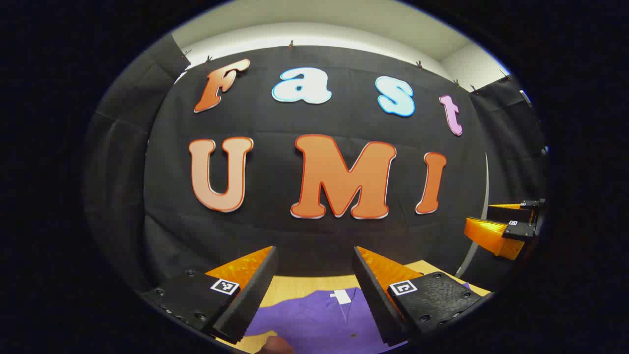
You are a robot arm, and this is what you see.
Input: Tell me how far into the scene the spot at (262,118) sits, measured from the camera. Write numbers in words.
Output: Fifty-five centimetres.
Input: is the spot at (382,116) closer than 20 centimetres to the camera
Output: No.
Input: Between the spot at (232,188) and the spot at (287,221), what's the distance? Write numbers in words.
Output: Twenty-six centimetres.
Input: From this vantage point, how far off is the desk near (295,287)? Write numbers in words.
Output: Fifty-four centimetres.
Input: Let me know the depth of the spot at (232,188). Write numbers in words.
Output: Fifty-four centimetres.
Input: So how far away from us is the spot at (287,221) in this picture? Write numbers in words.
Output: Fifty-six centimetres.
